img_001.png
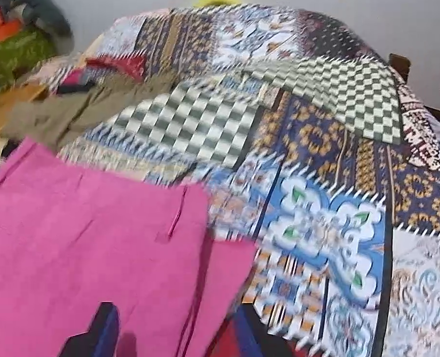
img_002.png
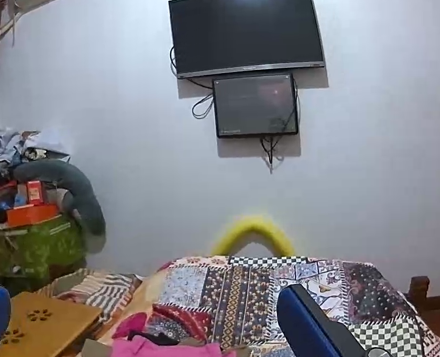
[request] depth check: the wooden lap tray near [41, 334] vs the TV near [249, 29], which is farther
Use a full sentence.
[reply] Of the wooden lap tray near [41, 334] and the TV near [249, 29], the one sitting further away is the TV.
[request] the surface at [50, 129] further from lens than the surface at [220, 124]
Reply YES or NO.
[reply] YES
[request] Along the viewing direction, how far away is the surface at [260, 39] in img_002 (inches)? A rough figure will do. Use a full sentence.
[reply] From the look of it, the surface at [260, 39] in img_002 is 58 in from the camera.
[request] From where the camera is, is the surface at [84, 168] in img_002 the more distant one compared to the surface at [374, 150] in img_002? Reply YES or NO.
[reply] YES
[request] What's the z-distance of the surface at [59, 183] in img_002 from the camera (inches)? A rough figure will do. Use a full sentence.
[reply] The camera sees the surface at [59, 183] in img_002 at a depth of 64 in.
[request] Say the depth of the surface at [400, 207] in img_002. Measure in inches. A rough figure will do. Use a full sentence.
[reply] The surface at [400, 207] in img_002 sits 60 in from the camera.
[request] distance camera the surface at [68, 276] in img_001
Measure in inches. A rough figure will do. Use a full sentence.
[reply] The estimated depth of the surface at [68, 276] in img_001 from the camera is 6 in.
